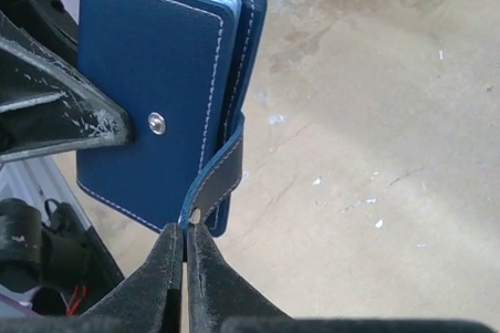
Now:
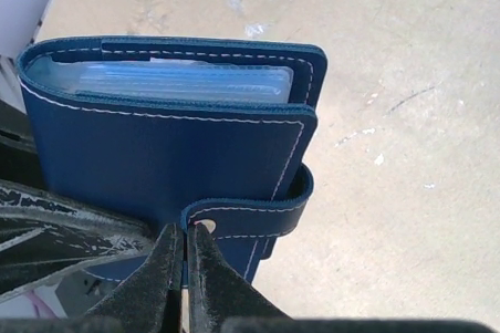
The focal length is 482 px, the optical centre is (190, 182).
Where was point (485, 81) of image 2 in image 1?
[463, 165]
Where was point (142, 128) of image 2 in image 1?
moved
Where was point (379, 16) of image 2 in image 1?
[381, 114]
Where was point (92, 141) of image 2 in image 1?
moved
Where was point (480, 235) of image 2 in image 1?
[463, 285]
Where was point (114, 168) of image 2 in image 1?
moved
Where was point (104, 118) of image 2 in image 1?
moved
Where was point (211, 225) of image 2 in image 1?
moved
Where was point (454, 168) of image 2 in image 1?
[440, 231]
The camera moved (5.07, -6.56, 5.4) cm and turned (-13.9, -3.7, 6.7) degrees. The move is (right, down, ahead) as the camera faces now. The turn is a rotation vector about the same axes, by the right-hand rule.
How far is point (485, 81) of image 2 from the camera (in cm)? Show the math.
Match in image 1: (463, 165)
Lens distortion: small
With the camera's turn undone = (463, 165) rotated by (13.9, 3.7, -6.7) degrees = (509, 4)
Disparity in y = 4 - 81 = -77 px
Pixels from centre = 4 - 182 = -178 px
Depth = (focal length · move down - pixels from centre · move ahead) / disparity = (482 · (-6.56) - (-178) · 5.4) / (-77) = (-3161.92 - (-961.2)) / (-77) = -2200.72 / (-77) = 28.6 cm
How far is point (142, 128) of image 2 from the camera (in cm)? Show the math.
Match in image 1: it moved, so can't triangulate
Depth ≈ 12.0 cm
